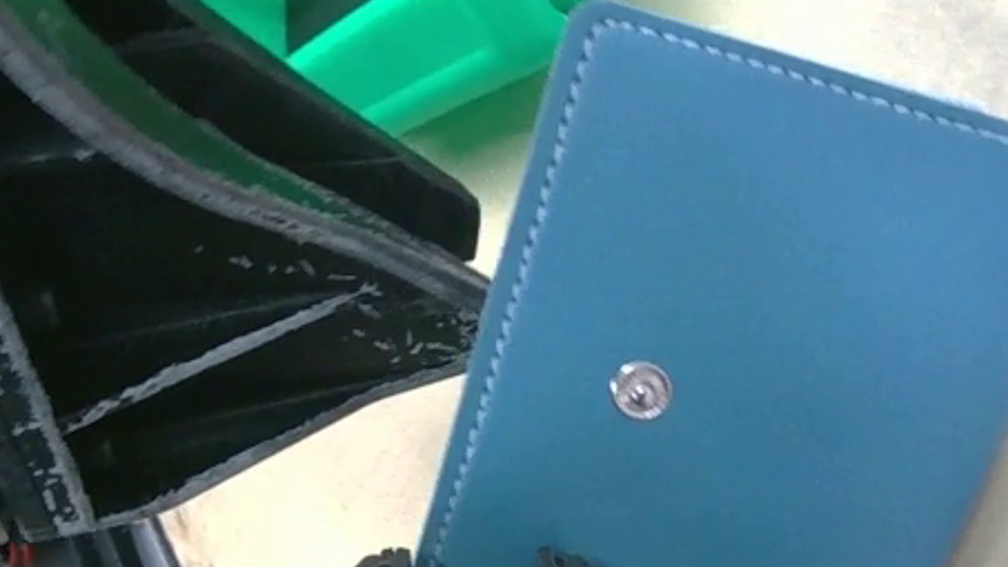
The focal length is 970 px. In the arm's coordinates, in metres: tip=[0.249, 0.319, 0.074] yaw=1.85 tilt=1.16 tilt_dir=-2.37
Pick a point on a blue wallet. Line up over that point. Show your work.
Blue wallet: pixel (793, 256)
Where the gripper would land: (480, 531)
Offset right in the image: about 0.042 m
Offset up in the image: about 0.039 m
Image right, in the arm's axes = (cos(yaw), sin(yaw)) = (cos(1.85), sin(1.85)) = (-0.276, 0.961)
Image up, in the arm's axes = (-sin(yaw), cos(yaw)) = (-0.961, -0.276)
Move = offset right * image right + offset up * image up = 0.042 * (-0.276, 0.961) + 0.039 * (-0.961, -0.276) = (-0.049, 0.030) m
Goal = tip + move = (0.249, 0.319) + (-0.049, 0.030) = (0.200, 0.349) m
Distance to move = sqrt((-0.049)^2 + 0.030^2) = 0.057 m
Lined up to begin with (within 0.02 m)? 0.057 >= 0.02, so no
